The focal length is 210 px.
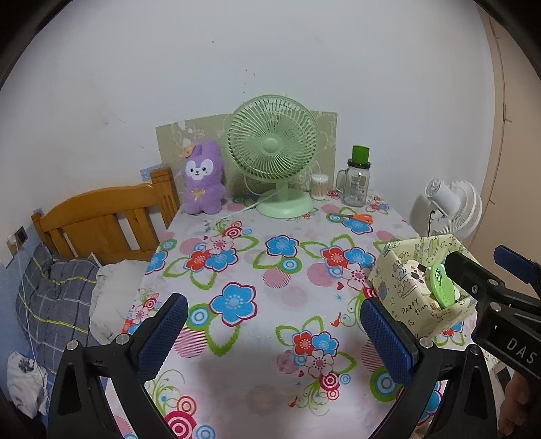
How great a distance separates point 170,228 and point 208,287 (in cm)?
27.3

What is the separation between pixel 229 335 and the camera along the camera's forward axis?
28.9 cm

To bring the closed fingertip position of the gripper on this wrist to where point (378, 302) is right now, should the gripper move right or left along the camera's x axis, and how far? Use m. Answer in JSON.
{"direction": "right", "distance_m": 0.056}

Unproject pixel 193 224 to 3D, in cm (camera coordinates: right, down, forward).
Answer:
(-22.4, -3.2, 56.0)

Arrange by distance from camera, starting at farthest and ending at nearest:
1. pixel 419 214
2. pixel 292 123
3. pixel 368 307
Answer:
pixel 419 214 → pixel 292 123 → pixel 368 307

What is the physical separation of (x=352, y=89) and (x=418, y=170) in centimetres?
45.2

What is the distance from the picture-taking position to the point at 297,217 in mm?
567

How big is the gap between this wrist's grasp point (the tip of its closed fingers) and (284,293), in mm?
236

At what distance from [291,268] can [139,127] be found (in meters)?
0.640

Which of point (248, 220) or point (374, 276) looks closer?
point (374, 276)

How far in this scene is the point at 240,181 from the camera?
2.209 feet

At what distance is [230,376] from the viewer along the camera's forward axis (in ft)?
0.768

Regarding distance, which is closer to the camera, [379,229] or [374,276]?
[374,276]

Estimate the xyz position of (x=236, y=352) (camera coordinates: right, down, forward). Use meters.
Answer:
(-0.053, 0.169, 0.267)

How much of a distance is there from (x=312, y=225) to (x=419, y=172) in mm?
616

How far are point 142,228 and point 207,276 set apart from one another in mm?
478

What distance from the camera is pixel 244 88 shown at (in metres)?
0.504

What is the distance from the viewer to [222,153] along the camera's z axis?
0.610 metres

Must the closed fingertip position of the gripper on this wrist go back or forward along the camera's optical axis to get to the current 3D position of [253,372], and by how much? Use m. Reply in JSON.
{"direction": "forward", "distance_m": 0.109}

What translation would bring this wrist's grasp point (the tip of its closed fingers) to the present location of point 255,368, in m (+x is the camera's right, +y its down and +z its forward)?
(-0.024, 0.149, 0.114)

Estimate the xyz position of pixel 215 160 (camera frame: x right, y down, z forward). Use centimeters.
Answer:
(-16.6, -21.9, 56.4)

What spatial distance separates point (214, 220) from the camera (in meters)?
0.558

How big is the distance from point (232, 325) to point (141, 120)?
0.661 m

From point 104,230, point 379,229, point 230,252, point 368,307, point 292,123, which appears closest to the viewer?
point 368,307

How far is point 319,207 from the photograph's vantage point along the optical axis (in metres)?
0.607

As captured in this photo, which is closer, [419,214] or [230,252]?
[230,252]

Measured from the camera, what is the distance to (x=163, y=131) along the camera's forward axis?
21.14 inches
